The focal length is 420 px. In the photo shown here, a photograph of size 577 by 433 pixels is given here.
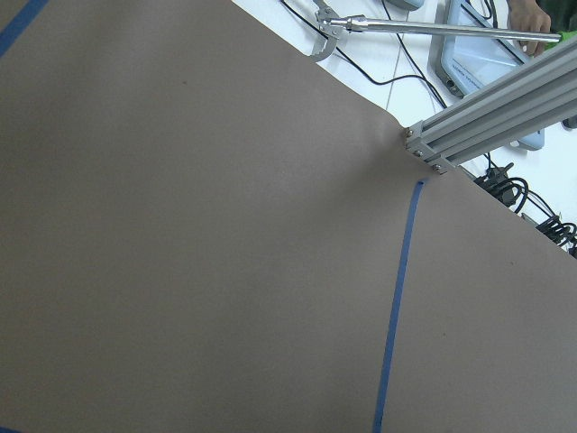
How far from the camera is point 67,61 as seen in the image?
0.32 metres

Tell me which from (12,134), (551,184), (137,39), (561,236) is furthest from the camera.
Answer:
(551,184)

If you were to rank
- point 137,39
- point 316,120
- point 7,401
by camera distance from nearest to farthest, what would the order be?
1. point 7,401
2. point 137,39
3. point 316,120

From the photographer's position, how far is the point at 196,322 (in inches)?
12.41

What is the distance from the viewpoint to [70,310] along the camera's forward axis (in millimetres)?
275

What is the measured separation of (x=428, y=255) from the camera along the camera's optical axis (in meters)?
0.47

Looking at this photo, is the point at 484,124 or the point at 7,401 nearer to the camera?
the point at 7,401

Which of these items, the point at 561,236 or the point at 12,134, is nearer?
the point at 12,134

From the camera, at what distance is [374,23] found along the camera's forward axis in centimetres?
64.7

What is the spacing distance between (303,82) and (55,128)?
9.50 inches

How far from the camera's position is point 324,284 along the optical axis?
0.39 m

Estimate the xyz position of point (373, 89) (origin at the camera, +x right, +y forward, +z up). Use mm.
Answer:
(133, 661, 203)

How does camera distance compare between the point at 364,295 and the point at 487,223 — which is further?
the point at 487,223

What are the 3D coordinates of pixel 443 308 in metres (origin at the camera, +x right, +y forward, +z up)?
(0.169, 0.459, -0.099)

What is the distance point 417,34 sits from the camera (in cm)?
76.7

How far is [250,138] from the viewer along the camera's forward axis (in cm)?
38.5

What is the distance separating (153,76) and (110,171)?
95 mm

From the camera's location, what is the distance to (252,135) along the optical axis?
0.39 metres

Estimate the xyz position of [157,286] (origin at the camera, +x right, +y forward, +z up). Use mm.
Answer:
(-96, 307, -49)

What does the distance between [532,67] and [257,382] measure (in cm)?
36.1

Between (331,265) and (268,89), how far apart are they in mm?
181

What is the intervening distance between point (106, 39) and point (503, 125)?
37.4cm

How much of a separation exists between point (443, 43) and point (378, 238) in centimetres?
50.6
